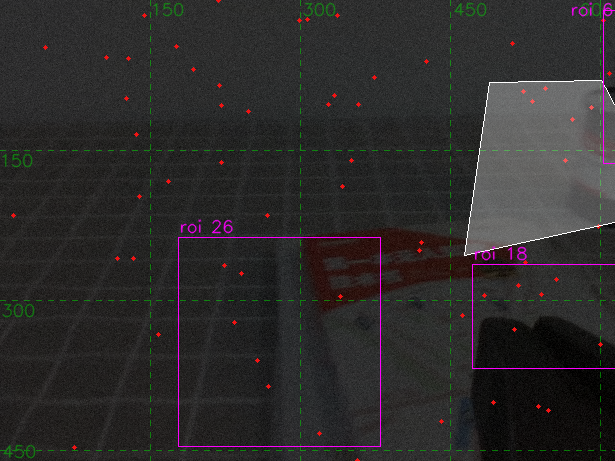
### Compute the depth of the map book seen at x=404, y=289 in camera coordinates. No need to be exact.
Roughly 39 cm from the viewpoint.

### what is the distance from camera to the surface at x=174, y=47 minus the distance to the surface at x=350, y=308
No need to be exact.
37 cm behind.

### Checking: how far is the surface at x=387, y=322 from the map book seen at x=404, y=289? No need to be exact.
It comes to 4 cm.

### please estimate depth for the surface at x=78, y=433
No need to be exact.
Maybe 34 cm.

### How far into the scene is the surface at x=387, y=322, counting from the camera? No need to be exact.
36 cm from the camera.

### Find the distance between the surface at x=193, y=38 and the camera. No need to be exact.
It's 73 cm away.

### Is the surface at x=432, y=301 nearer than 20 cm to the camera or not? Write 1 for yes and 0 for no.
0

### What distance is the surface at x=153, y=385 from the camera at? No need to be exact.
That's 37 cm.

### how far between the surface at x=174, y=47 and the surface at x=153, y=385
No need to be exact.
Roughly 50 cm.

